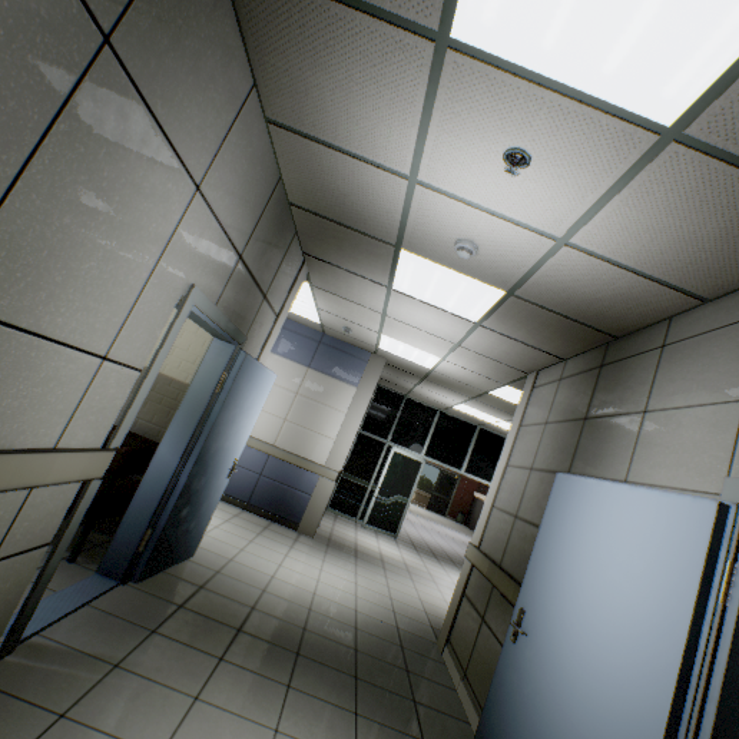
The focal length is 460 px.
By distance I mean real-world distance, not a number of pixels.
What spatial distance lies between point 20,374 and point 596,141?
2564 mm

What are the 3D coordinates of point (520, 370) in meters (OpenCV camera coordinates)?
(1.93, 0.00, 5.71)

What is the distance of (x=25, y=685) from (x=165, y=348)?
1790 millimetres

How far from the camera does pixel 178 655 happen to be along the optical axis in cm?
312

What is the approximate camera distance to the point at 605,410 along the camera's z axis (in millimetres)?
3513

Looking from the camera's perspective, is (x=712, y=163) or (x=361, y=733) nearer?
(x=712, y=163)

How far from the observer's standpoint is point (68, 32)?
4.70 feet

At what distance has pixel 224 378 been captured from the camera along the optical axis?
402 centimetres

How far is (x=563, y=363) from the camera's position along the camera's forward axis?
15.6ft

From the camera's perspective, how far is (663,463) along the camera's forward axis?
8.55 ft

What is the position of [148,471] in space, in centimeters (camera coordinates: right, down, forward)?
(-178, 83, 385)

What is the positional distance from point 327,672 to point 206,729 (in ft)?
4.17

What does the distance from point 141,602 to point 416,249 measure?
3.44 metres

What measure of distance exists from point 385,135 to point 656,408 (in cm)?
238

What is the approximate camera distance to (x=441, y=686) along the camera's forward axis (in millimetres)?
4140

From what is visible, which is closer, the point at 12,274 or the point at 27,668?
the point at 12,274

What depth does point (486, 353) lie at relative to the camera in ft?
18.2

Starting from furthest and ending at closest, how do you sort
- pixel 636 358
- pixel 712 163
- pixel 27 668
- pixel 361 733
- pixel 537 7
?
pixel 636 358 → pixel 361 733 → pixel 27 668 → pixel 712 163 → pixel 537 7

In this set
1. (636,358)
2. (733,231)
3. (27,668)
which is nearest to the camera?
(733,231)

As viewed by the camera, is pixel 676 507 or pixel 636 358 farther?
pixel 636 358

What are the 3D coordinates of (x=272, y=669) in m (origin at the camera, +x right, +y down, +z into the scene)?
(-0.68, 2.14, 3.37)

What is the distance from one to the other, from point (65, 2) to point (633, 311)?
11.2 feet

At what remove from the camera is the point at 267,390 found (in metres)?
5.01
